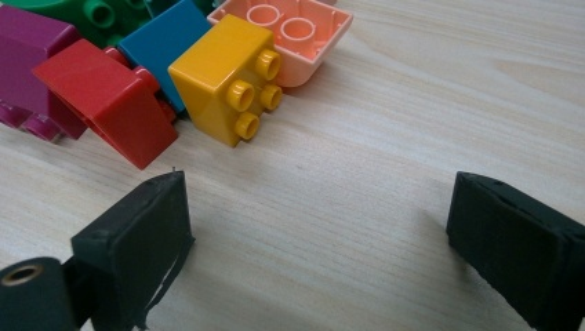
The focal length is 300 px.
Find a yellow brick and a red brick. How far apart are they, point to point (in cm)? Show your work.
Yellow brick: at (225, 79), depth ≈ 8.9 cm
Red brick: at (109, 97), depth ≈ 8.7 cm
Gap across the image ≈ 3.4 cm
Depth gap = 8.9 − 8.7 = 0.2 cm
Total distance = √(gap across the image² + depth gap²) = √(3.4² + 0.2²) = 3.4 cm
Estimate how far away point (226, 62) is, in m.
0.09
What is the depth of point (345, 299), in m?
0.09
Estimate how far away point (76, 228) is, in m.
0.10
